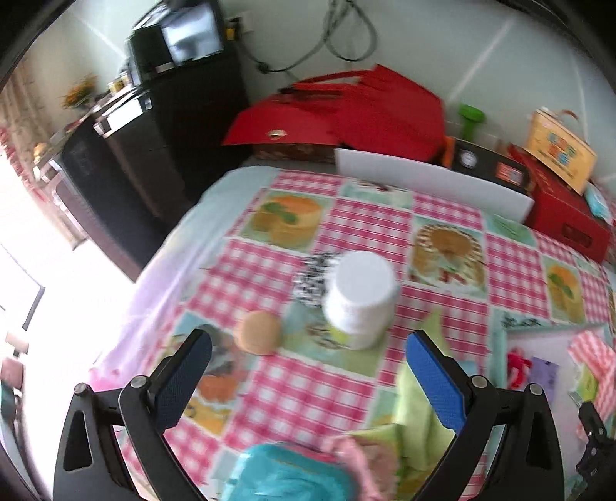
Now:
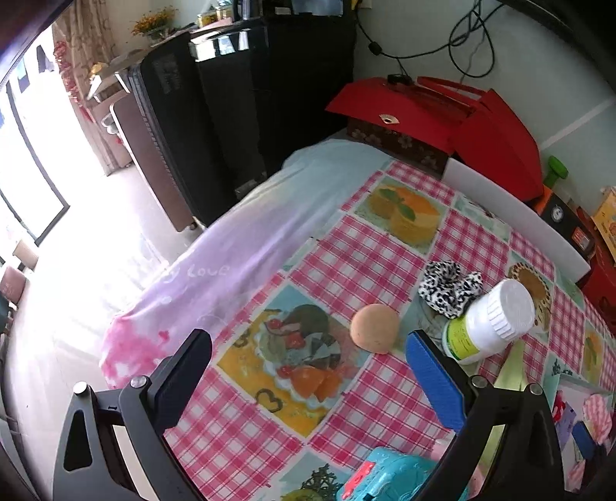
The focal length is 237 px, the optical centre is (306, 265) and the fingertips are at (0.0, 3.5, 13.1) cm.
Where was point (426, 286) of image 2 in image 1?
[296, 283]
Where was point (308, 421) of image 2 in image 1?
[218, 422]
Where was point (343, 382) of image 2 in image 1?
[239, 384]
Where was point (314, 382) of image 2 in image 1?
[215, 388]
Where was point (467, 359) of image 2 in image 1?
[352, 344]
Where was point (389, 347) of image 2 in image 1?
[271, 346]
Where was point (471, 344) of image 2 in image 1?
[340, 329]
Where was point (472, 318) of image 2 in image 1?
[328, 305]
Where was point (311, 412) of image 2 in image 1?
[218, 414]
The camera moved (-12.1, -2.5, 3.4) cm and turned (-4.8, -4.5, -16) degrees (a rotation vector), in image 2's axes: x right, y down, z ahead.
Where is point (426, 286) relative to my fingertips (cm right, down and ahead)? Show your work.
In image 1: (296, 283)
Lens distortion: too large to triangulate
Estimated depth ≈ 23.0 cm
Right of the camera ≈ 12.8 cm
Down from the camera ≈ 2.3 cm
Offset = (right, down, depth) − fingertips = (12.8, 2.3, 23.0) − (0.0, 3.5, 13.1) = (12.8, -1.2, 9.9) cm
Between the fingers? no
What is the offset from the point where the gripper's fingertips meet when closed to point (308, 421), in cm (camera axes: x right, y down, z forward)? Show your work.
In image 1: (218, 422)
Lens distortion: too large to triangulate
Estimated depth ≈ 18.5 cm
Right of the camera ≈ 0.1 cm
Down from the camera ≈ 14.5 cm
Offset = (right, down, depth) − fingertips = (0.1, 14.5, 18.5) − (0.0, 3.5, 13.1) = (0.1, 11.0, 5.4) cm
Between the fingers? no
